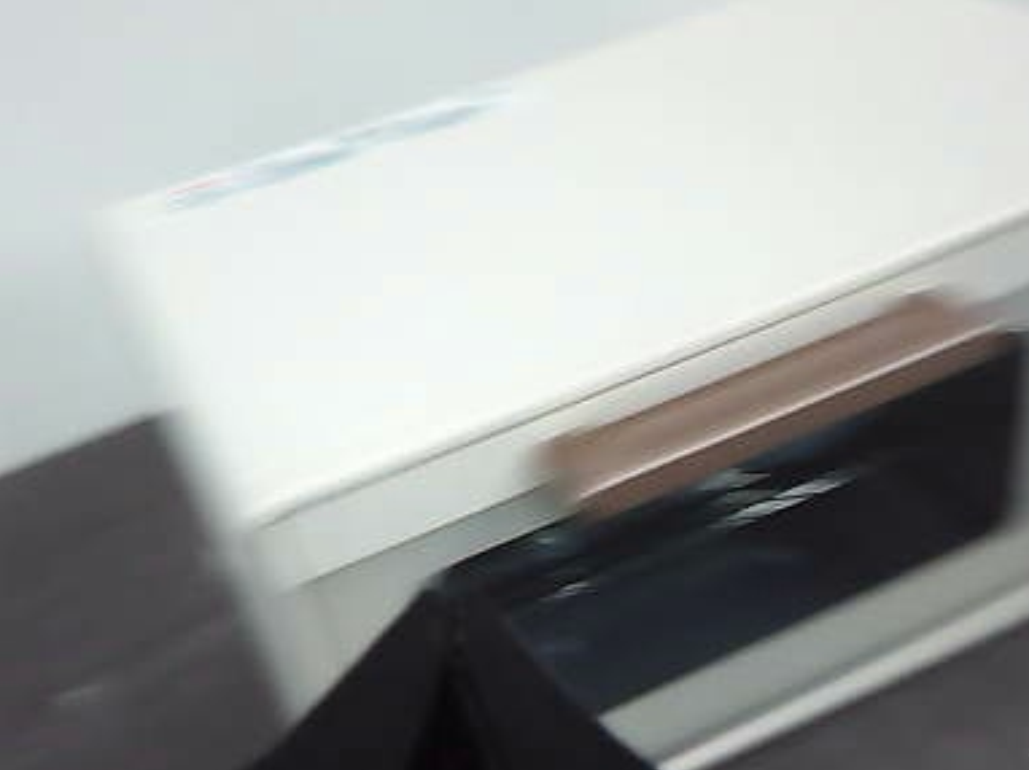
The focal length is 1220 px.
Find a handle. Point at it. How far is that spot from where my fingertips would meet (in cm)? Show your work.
Where the fingertips would meet: pixel (455, 677), depth: about 12.3 cm
Handle: pixel (669, 448), depth: about 32.0 cm
Ahead = object depth - fingertip depth = 32.0 - 12.3 = 19.7 cm
Right of the fingertips: about 5.7 cm
Down from the fingertips: about -1.3 cm
Distance = sqrt(ahead^2 + right^2 + down^2) = sqrt(19.7^2 + 5.7^2 + (-1.3)^2) = 20.5 cm
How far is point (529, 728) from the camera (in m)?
0.097
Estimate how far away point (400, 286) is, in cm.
38.9
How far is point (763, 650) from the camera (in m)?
0.423
